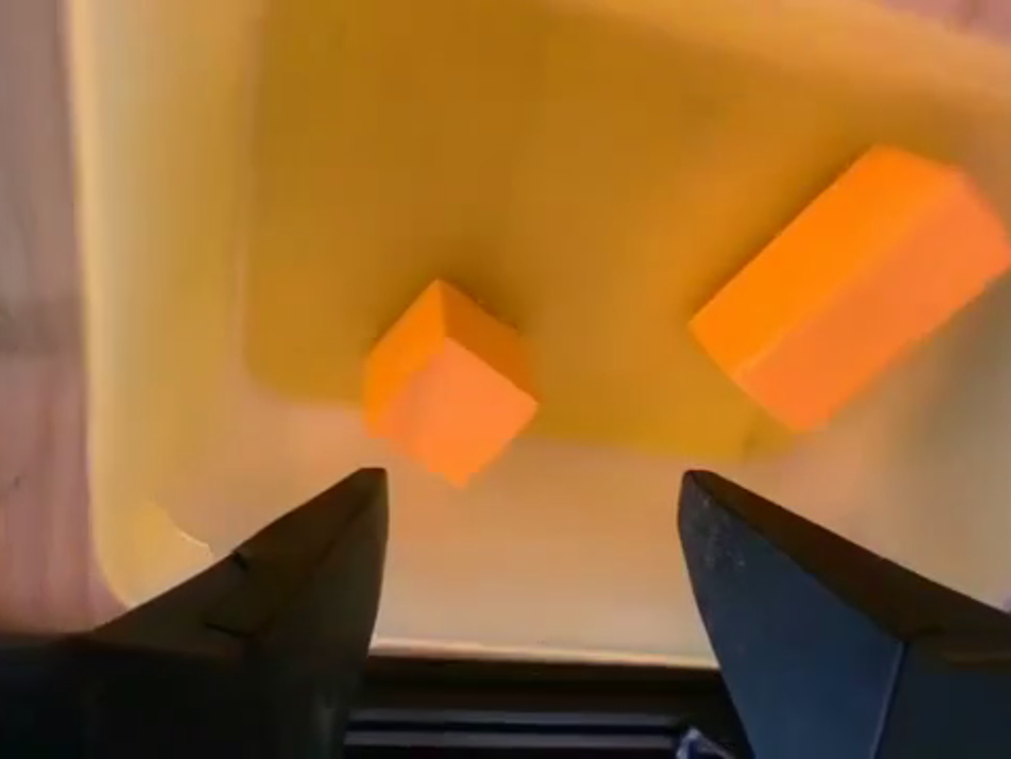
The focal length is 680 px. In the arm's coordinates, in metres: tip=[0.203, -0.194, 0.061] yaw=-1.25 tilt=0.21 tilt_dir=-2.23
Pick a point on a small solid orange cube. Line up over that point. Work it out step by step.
Small solid orange cube: at (445, 384)
Where the gripper would land: (497, 345)
Offset right in the image ≈ -0.013 m
Offset up in the image ≈ -0.005 m
Image right, in the arm's axes = (cos(yaw), sin(yaw)) = (cos(-1.25), sin(-1.25)) = (0.315, -0.949)
Image up, in the arm's axes = (-sin(yaw), cos(yaw)) = (0.949, 0.315)
Move = offset right · image right + offset up · image up = -0.013 · (0.315, -0.949) + (-0.005) · (0.949, 0.315) = (-0.009, 0.011) m
Goal = tip + move = (0.203, -0.194) + (-0.009, 0.011) = (0.194, -0.183) m
Length of the move = √((-0.009)² + 0.011²) = 0.014 m
Lined up before the move (within 0.02 m)? 0.014 < 0.02, so yes
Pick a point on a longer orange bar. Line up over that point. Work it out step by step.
Longer orange bar: at (851, 285)
Where the gripper would land: (497, 345)
Offset right in the image ≈ 0.077 m
Offset up in the image ≈ 0.016 m
Image right, in the arm's axes = (cos(yaw), sin(yaw)) = (cos(-1.25), sin(-1.25)) = (0.315, -0.949)
Image up, in the arm's axes = (-sin(yaw), cos(yaw)) = (0.949, 0.315)
Move = offset right · image right + offset up · image up = 0.077 · (0.315, -0.949) + 0.016 · (0.949, 0.315) = (0.039, -0.068) m
Goal = tip + move = (0.203, -0.194) + (0.039, -0.068) = (0.242, -0.262) m
Length of the move = √(0.039² + (-0.068)²) = 0.078 m
Lined up before the move (within 0.02 m)? 0.078 ≥ 0.02, so no
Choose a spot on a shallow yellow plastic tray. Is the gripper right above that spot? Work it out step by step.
Shallow yellow plastic tray: at (184, 251)
Where the gripper would land: (497, 345)
Offset right in the image ≈ -0.072 m
Offset up in the image ≈ 0.020 m
Image right, in the arm's axes = (cos(yaw), sin(yaw)) = (cos(-1.25), sin(-1.25)) = (0.315, -0.949)
Image up, in the arm's axes = (-sin(yaw), cos(yaw)) = (0.949, 0.315)
Move = offset right · image right + offset up · image up = -0.072 · (0.315, -0.949) + 0.020 · (0.949, 0.315) = (-0.004, 0.075) m
Goal = tip + move = (0.203, -0.194) + (-0.004, 0.075) = (0.199, -0.119) m
Length of the move = √((-0.004)² + 0.075²) = 0.075 m
Lined up (within 0.02 m)? 0.075 ≥ 0.02, so no
